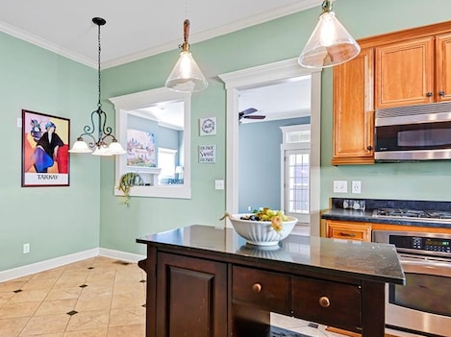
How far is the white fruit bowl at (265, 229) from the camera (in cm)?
148.0
